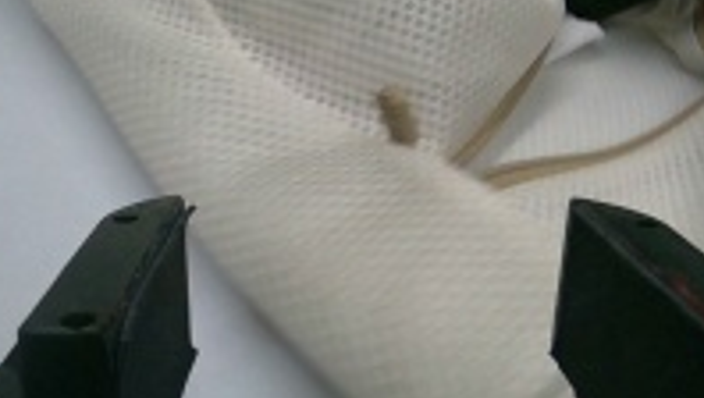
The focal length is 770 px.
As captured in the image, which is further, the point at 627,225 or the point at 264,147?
the point at 264,147

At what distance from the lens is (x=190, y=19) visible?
227 millimetres

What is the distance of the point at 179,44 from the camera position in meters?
0.23

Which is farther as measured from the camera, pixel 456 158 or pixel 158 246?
pixel 456 158

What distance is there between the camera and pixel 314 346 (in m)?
0.19

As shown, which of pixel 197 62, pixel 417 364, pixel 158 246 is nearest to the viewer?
pixel 158 246

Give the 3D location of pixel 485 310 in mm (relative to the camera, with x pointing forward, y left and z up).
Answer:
(186, -31, -27)

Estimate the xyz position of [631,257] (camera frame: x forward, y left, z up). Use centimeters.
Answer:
(8.8, -3.1, -0.7)

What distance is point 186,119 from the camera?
0.710 feet

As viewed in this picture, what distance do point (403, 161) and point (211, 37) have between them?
0.07m

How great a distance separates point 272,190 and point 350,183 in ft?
0.07

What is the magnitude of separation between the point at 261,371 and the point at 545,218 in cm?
9.9

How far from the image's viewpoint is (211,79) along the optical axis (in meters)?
0.22

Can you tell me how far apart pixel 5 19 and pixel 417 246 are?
0.563 ft

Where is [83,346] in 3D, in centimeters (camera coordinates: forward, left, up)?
(6.9, 2.5, -1.4)

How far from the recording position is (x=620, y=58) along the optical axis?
307mm

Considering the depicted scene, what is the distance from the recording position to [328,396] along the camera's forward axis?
0.18 metres

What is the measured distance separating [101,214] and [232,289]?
42 mm

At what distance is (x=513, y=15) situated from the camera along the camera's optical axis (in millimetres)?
234

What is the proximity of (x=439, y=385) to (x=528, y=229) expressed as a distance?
0.06m

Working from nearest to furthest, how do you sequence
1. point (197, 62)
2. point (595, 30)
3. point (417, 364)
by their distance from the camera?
point (417, 364), point (197, 62), point (595, 30)

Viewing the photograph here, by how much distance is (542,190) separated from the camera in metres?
0.24

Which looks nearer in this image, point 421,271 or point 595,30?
point 421,271
